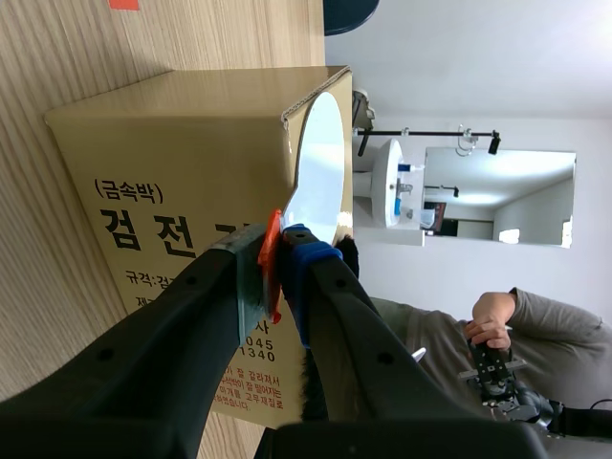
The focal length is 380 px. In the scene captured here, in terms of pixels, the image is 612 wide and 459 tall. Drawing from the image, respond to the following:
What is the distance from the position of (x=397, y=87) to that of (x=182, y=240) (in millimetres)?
2197

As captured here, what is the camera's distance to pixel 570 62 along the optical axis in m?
1.696

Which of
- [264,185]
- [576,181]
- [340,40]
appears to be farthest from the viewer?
[576,181]

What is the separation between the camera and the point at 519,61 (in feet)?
5.709

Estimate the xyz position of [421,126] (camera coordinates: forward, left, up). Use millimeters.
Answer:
(2520, -739, 681)

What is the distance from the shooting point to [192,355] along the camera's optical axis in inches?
2.90

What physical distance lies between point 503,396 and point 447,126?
214.9 centimetres

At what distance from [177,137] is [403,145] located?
2594mm

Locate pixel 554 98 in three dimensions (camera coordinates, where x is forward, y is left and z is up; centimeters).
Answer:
(204.8, -134.6, 71.3)

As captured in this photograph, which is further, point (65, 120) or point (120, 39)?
point (120, 39)

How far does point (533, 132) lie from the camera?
7.626 feet

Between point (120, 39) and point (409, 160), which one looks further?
point (409, 160)

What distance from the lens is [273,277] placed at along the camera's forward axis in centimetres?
10.8

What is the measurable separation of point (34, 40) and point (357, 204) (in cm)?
233.0

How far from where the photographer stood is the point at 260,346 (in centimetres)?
17.0

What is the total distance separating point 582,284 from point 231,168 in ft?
8.775

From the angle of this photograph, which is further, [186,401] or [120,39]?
[120,39]

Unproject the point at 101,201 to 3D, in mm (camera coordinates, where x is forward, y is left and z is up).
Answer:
(153, 87, 11)

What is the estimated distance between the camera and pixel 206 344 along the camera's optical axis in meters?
0.079

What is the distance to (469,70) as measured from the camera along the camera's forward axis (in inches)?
73.35

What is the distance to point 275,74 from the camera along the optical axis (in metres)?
0.187

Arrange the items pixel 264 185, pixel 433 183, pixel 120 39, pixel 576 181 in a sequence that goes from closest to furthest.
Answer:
pixel 264 185
pixel 120 39
pixel 576 181
pixel 433 183

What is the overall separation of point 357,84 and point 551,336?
167.3 centimetres
